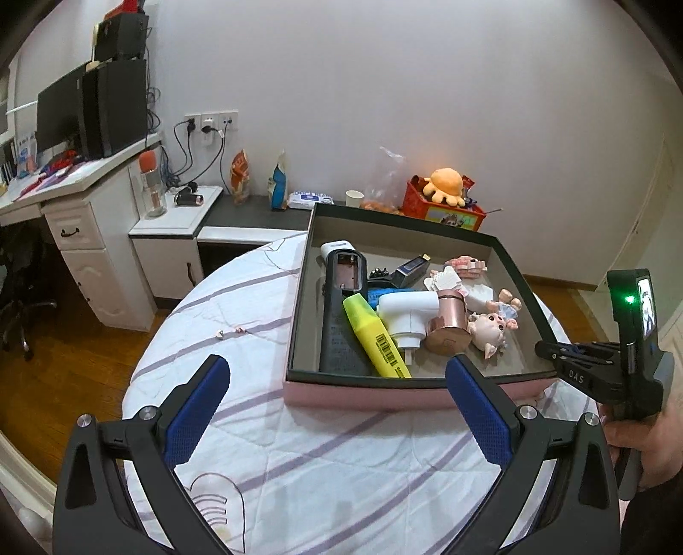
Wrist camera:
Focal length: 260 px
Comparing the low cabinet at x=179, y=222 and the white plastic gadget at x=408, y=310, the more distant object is the low cabinet.
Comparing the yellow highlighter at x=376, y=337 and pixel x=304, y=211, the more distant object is pixel x=304, y=211.
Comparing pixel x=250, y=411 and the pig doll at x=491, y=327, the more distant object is the pig doll at x=491, y=327.
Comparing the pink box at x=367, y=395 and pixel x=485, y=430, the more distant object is the pink box at x=367, y=395.
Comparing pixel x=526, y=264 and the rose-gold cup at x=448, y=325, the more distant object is pixel x=526, y=264.
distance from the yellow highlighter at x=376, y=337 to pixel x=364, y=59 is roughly 105 cm
